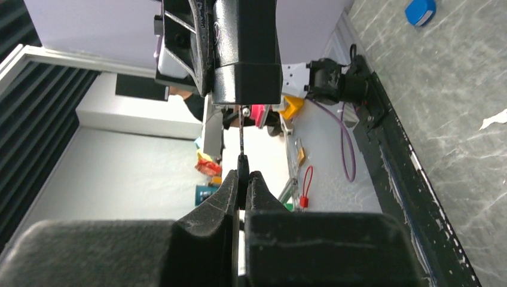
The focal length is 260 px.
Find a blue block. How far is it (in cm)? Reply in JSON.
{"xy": [416, 14], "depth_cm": 43.8}
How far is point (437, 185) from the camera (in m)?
0.39
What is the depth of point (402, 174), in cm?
45.5
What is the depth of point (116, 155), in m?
3.32
